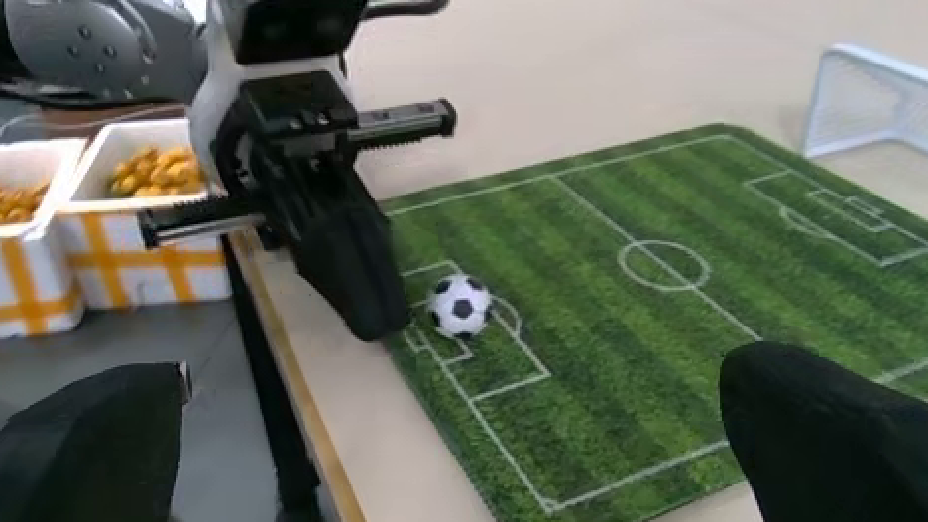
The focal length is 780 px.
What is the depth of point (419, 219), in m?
0.347
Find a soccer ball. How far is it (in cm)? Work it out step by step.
Pixel: (459, 300)
Edges: (460, 274), (460, 338)
Span in the image = 338 - 274 = 64 px
True span: about 2.2 cm
Distance = focal length * true span / span in the image = 780 * 2.2 / 64 = 26.8 cm
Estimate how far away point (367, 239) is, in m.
0.256
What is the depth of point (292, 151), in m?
0.268
